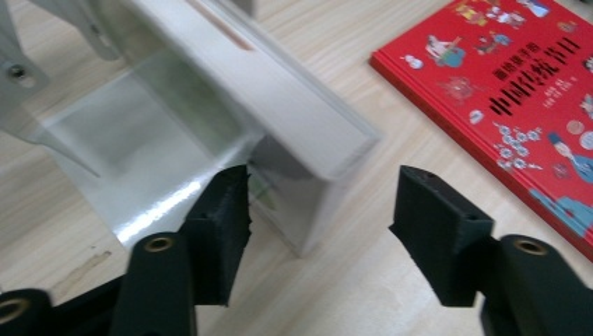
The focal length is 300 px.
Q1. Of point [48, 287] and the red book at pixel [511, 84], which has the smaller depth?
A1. Point [48, 287].

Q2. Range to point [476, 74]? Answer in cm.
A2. About 22.3 cm.

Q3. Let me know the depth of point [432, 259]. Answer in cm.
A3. About 8.3 cm.

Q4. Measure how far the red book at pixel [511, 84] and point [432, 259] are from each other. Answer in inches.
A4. About 8.0 in.

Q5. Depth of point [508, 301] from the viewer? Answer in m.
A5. About 0.062 m.

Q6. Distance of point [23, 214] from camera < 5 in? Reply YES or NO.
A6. NO.

